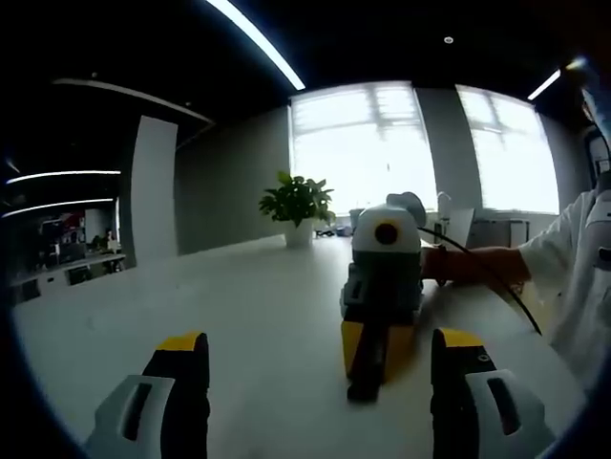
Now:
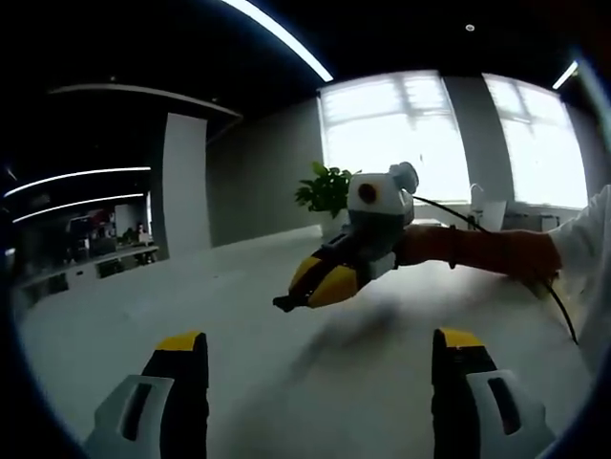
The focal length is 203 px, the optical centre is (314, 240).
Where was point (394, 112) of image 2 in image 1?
[364, 122]
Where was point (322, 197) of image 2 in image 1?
[286, 206]
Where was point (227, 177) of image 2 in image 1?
[195, 184]
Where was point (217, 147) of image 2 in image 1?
[186, 153]
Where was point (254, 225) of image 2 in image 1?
[220, 233]
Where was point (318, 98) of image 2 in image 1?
[289, 107]
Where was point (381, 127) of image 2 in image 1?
[349, 137]
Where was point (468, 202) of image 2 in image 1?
[435, 210]
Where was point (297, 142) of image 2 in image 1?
[265, 150]
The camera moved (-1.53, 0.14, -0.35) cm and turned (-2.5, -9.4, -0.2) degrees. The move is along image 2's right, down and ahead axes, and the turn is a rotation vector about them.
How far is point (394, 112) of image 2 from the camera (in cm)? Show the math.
Match in image 1: (364, 122)
Lens distortion: too large to triangulate
Estimated depth: about 194.0 cm
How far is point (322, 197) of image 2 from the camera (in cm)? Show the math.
Match in image 1: (286, 206)
Lens distortion: small
Without the rotation = (286, 206) rotated by (2.5, 9.4, 0.2) degrees = (320, 197)
Shift in x = 320 - 322 = -2 px, too small to triangulate
Estimated depth: about 89.1 cm
